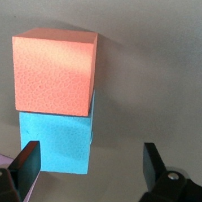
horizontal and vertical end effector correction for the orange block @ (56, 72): 27 millimetres left and 64 millimetres up
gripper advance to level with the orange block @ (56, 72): 6 millimetres
